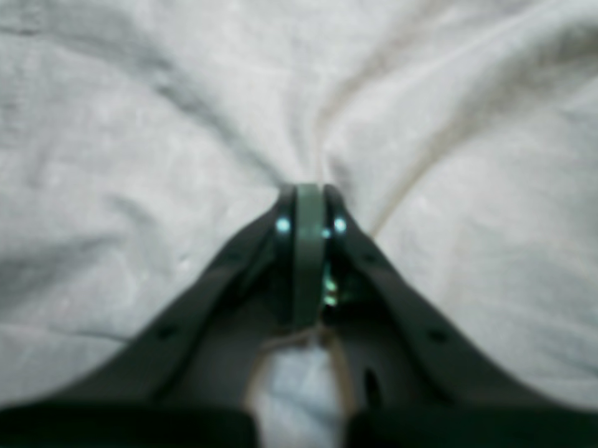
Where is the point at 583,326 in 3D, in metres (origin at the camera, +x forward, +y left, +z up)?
(0.123, -0.106, -0.038)

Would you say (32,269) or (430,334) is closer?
(430,334)

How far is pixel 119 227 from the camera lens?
116mm

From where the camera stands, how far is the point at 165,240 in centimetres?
11.7

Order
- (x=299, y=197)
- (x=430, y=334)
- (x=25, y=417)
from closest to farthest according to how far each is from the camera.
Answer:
(x=25, y=417) < (x=430, y=334) < (x=299, y=197)

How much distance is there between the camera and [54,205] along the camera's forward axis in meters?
0.11

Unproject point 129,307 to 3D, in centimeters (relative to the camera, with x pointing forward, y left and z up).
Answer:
(11.5, 5.7, -2.8)

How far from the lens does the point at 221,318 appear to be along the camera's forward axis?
7.3cm

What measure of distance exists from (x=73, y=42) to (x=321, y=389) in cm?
15.2

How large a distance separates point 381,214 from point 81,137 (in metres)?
0.11

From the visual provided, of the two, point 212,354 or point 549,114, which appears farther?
point 549,114

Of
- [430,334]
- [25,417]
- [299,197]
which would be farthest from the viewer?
[299,197]

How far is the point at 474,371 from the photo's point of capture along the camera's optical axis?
5.6 centimetres

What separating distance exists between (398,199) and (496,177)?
4.1 centimetres

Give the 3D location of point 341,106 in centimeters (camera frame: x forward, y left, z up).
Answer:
(12.7, -1.6, 4.4)

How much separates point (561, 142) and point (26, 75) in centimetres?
20.4

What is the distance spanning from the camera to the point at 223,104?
12.3 centimetres

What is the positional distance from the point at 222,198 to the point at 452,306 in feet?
0.30

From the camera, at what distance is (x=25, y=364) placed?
0.11 metres

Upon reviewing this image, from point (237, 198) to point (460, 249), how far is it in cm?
8.4

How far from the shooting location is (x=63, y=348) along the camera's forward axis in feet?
0.37

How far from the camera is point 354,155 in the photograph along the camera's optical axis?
124 mm

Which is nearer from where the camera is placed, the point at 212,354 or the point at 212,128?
the point at 212,354
